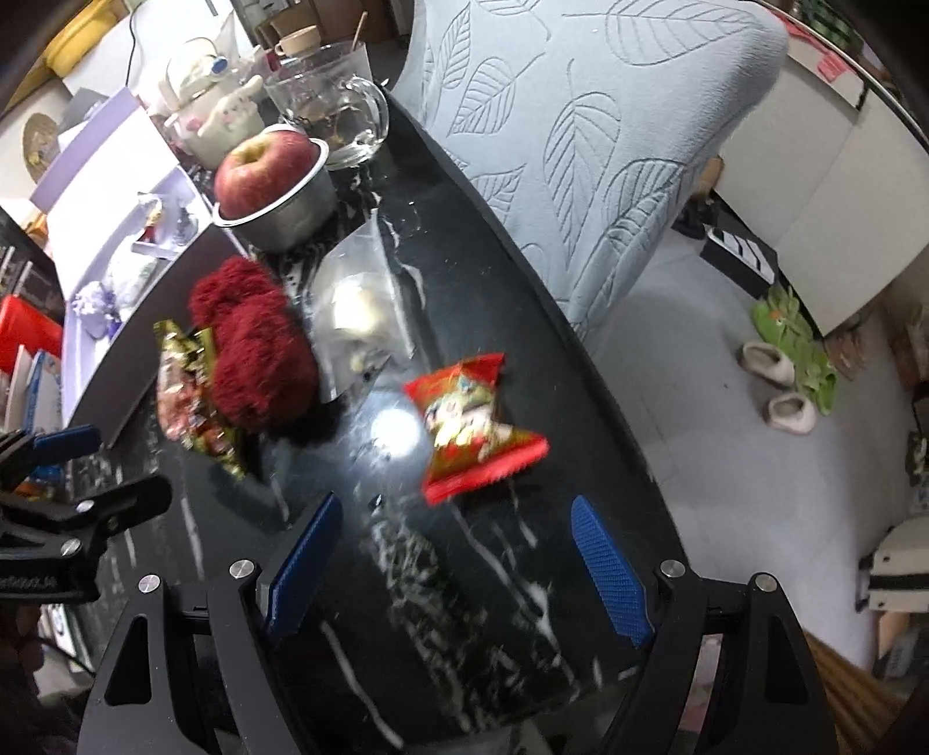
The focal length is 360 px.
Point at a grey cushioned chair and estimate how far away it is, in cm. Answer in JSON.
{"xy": [580, 145], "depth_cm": 23.7}
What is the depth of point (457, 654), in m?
0.143
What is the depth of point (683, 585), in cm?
6.4
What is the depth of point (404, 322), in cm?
15.9
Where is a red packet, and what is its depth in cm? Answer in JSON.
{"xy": [470, 423], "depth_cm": 13.9}
